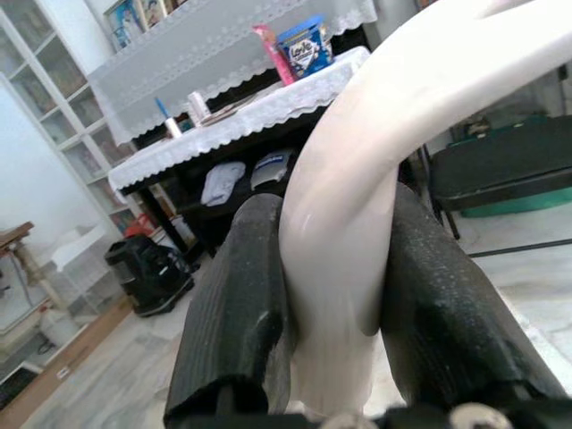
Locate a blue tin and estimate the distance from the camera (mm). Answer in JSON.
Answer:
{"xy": [306, 46], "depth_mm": 1202}

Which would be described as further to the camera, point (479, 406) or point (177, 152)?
point (177, 152)

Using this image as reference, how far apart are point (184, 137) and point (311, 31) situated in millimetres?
666

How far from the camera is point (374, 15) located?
123.1 centimetres

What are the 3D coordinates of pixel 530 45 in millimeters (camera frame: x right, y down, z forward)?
(49, -33, 71)

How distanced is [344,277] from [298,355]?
25 mm

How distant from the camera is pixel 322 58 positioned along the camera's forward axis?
47.74 inches

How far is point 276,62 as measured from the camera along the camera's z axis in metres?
1.25

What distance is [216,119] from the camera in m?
1.42

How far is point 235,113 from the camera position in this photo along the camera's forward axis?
4.493ft

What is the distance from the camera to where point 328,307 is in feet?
0.22

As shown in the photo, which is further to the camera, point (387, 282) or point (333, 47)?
point (333, 47)

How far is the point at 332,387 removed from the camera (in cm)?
8.3

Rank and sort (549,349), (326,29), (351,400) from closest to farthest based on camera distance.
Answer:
(351,400) < (549,349) < (326,29)

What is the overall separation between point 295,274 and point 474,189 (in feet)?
3.06

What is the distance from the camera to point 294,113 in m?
1.30

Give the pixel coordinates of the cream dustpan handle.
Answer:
(375, 161)

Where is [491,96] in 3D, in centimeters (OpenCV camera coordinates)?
(4.4, -2.5, 7.6)
